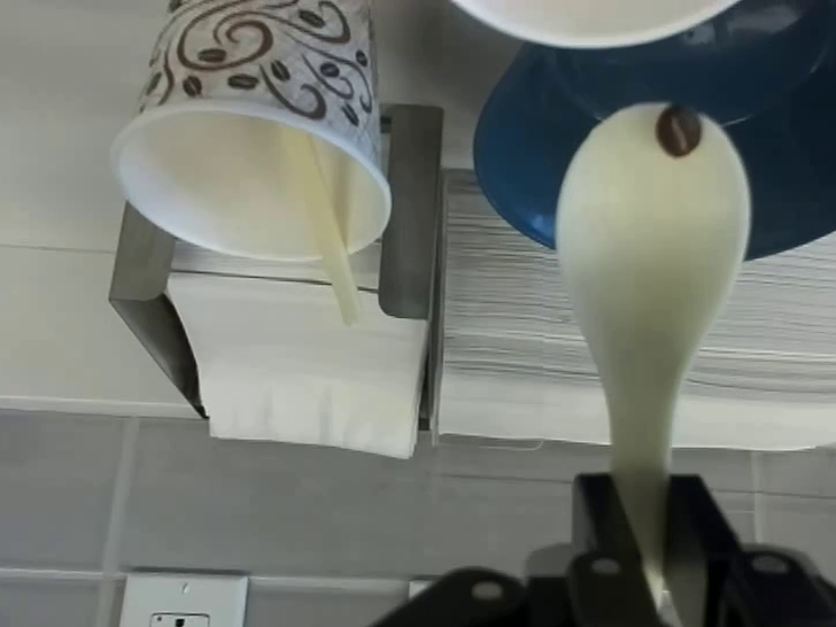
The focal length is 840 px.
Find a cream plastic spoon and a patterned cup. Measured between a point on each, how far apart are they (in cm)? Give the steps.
Cream plastic spoon: pixel (653, 191), depth ~ 16.9 cm
Patterned cup: pixel (261, 61), depth ~ 24.4 cm
Gap in the image plane ~ 11.5 cm
Depth gap = 24.4 - 16.9 = 7.5 cm
Straight-line distance = sqrt(gap in the image plane**2 + depth gap**2) = sqrt(11.5**2 + 7.5**2) = 13.7 cm
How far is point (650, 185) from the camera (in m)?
0.17
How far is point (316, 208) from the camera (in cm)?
30.1
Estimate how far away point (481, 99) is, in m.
0.40
